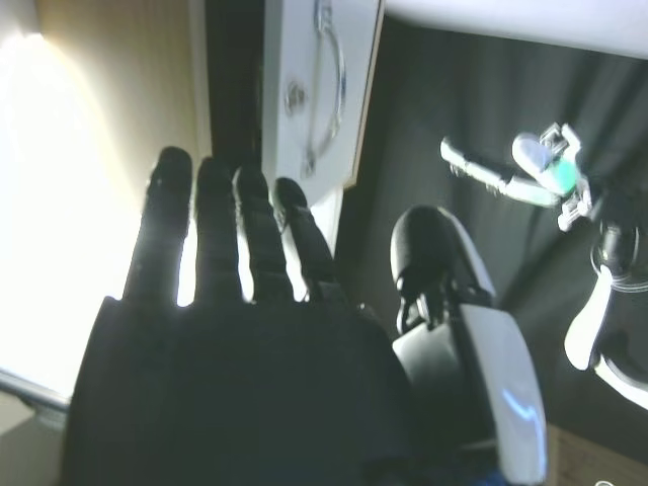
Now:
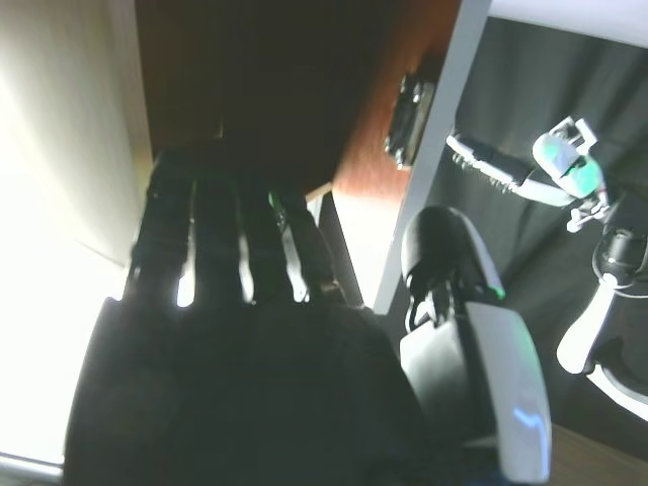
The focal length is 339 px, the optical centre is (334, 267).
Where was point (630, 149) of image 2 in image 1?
[631, 154]
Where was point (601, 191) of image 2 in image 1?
[585, 190]
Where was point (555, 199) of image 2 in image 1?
[542, 199]
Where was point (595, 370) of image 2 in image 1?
[601, 363]
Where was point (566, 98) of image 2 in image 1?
[566, 109]
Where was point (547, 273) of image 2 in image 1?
[558, 278]
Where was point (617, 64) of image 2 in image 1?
[613, 75]
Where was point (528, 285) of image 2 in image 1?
[539, 290]
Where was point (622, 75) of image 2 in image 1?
[619, 85]
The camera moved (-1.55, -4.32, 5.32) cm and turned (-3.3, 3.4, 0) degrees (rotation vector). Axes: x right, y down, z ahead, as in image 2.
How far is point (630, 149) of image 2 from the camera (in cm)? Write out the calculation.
In image 1: (631, 154)
Lens distortion: too large to triangulate
Depth: about 74.5 cm
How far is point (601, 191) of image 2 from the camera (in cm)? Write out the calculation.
In image 1: (585, 190)
Lens distortion: too large to triangulate
Depth: about 44.7 cm
